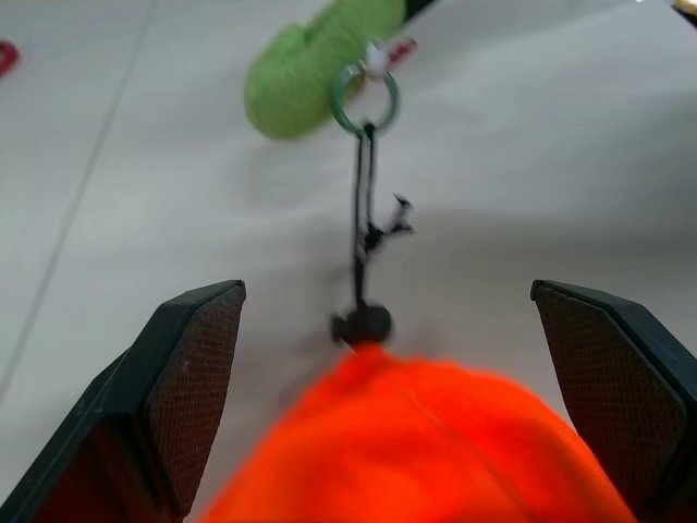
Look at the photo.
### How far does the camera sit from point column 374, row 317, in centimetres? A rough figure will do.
Approx. 16 cm.

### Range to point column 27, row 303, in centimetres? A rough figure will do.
Approx. 22 cm.

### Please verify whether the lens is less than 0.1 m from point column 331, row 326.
No.

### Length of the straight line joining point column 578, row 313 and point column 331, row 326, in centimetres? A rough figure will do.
Approx. 10 cm.

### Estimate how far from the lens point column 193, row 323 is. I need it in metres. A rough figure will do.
Approx. 0.07 m.

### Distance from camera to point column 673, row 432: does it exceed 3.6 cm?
Yes.

